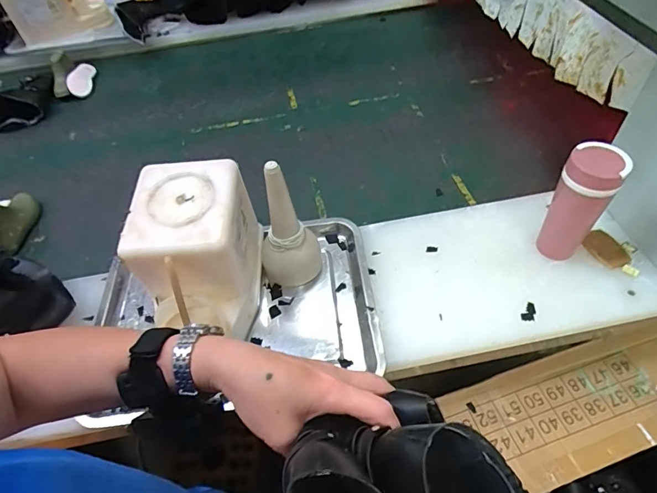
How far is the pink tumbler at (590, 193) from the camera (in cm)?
58.5
